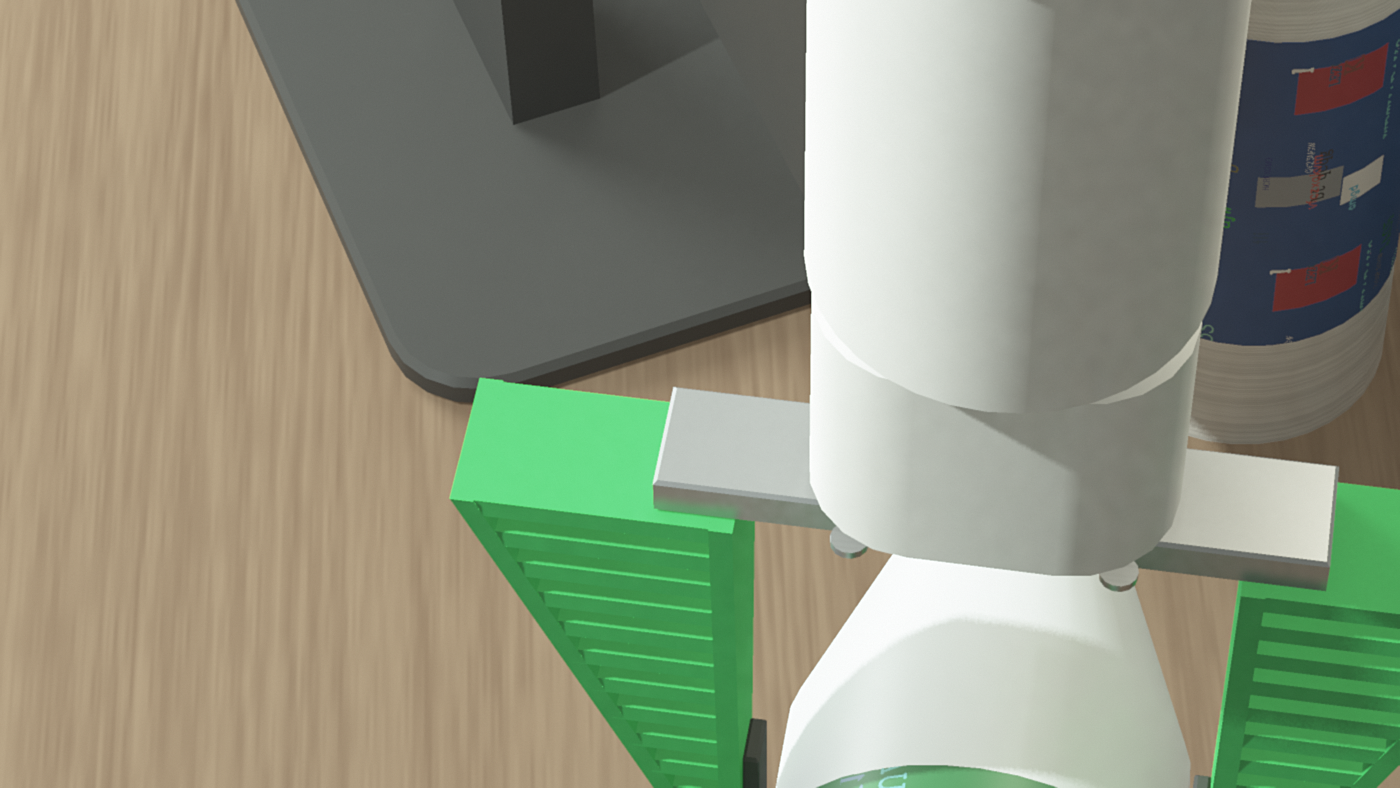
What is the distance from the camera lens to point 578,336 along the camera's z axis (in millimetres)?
1122

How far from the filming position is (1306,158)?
1020 millimetres

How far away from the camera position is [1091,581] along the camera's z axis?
25.05 inches

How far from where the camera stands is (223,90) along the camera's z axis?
1.193m

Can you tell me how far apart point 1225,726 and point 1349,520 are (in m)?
0.036

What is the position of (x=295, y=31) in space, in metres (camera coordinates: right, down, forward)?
(-0.111, -0.100, 1.192)

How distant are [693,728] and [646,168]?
56.6 cm

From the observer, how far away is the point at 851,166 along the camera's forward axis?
19.10 inches

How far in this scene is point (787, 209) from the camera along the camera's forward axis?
1146mm

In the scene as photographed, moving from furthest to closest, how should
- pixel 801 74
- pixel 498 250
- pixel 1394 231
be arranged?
pixel 498 250
pixel 1394 231
pixel 801 74

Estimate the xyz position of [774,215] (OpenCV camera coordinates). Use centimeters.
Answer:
(2.0, -4.7, 114.5)

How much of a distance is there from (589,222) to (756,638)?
0.136 meters

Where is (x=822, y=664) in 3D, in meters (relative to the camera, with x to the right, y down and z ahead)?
(0.018, 0.039, 0.632)

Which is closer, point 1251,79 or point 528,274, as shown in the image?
point 1251,79

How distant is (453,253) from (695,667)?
566mm

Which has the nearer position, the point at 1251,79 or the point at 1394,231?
the point at 1251,79

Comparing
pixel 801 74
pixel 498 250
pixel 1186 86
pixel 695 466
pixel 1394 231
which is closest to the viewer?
pixel 1186 86

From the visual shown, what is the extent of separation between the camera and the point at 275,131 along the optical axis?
118.3 cm

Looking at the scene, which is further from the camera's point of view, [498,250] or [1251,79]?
[498,250]

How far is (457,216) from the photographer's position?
114.8cm

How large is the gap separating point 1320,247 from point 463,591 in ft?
0.751

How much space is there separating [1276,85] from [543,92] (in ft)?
0.786

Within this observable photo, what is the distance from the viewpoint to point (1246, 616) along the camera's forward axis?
55.1 centimetres
